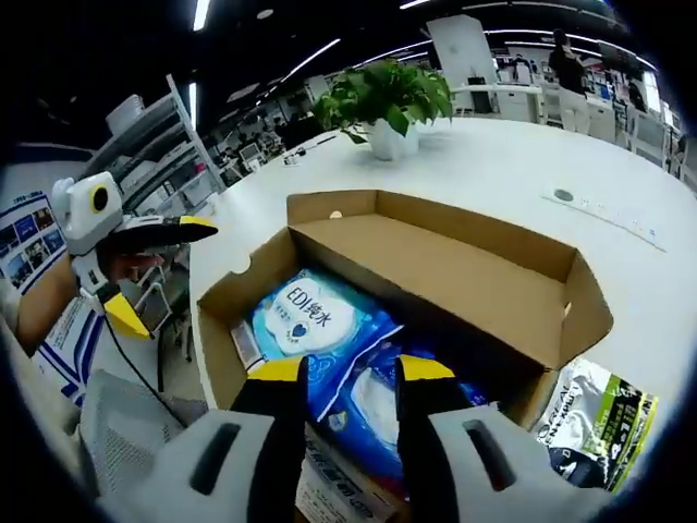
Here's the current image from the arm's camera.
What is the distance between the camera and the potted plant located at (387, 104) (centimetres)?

It's about 44.7 cm away.

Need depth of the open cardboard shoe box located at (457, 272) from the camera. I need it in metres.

Depth: 0.172 m.

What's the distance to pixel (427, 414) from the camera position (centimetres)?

Around 5.4 cm.

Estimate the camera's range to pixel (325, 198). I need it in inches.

Approximately 11.9 in.

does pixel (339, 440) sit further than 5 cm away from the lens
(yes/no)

yes

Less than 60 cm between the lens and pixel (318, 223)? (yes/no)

yes

